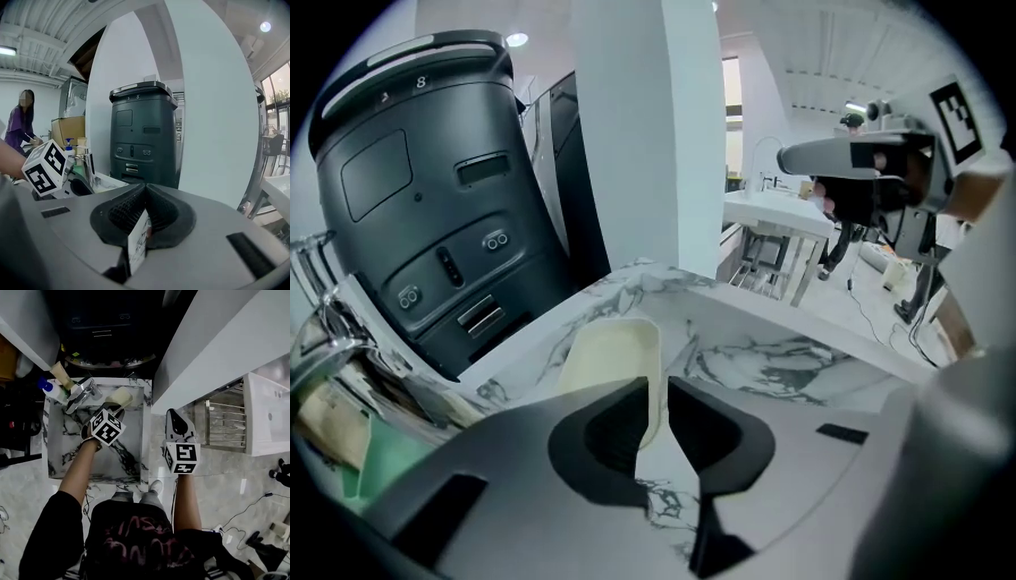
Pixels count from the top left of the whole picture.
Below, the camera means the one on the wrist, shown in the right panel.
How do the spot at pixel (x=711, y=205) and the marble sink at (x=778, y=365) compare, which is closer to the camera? The marble sink at (x=778, y=365).
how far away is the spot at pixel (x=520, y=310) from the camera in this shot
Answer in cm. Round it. 38 cm.
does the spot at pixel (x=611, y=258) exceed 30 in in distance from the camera No.
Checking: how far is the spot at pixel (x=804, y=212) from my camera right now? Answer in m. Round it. 0.51 m.
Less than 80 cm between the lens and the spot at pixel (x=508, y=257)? Yes.
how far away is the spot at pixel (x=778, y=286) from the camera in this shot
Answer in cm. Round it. 119 cm.
